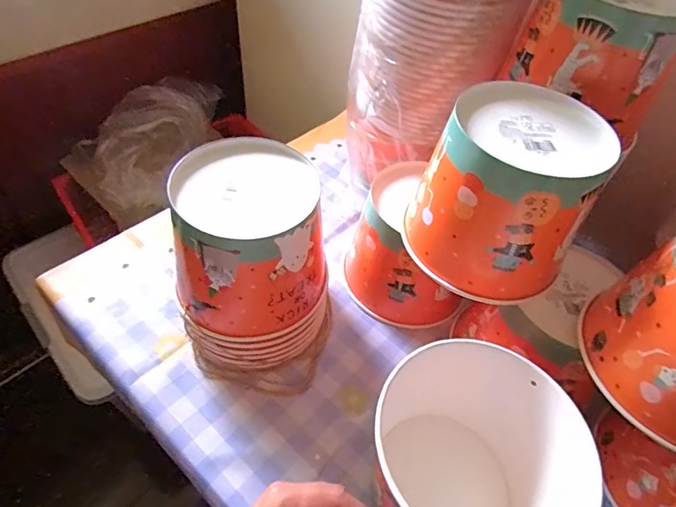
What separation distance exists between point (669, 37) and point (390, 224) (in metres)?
0.287

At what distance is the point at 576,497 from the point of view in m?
0.328

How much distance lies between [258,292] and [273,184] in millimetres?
100

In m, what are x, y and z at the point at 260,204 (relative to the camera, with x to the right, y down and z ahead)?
(-0.069, -0.043, 0.402)

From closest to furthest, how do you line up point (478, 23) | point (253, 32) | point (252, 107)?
point (478, 23), point (253, 32), point (252, 107)

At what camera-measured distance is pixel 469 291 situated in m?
0.416

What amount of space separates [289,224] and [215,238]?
0.061 m

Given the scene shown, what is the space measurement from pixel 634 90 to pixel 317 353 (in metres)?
0.407

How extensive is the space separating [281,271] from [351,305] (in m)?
0.181

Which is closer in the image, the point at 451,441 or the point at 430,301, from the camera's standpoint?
the point at 451,441

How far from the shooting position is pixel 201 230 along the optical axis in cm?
37.0

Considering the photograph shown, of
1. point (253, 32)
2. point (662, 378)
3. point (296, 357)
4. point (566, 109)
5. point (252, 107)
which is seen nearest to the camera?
point (662, 378)

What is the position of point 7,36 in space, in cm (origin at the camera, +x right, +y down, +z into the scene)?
(-70.9, -46.6, 97.5)

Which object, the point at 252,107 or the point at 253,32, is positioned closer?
the point at 253,32

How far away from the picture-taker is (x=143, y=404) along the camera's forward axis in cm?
46.2

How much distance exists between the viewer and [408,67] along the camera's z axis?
0.492 m

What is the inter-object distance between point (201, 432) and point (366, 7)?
487 millimetres

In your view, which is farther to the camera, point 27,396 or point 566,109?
point 27,396

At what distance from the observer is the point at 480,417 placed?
44.5 centimetres

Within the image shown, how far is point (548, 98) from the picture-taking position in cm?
40.9

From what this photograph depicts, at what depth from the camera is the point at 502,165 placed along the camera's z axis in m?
0.355

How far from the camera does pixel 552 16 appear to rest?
1.371ft

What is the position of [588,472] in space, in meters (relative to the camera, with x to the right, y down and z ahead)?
(0.183, 0.160, 0.333)
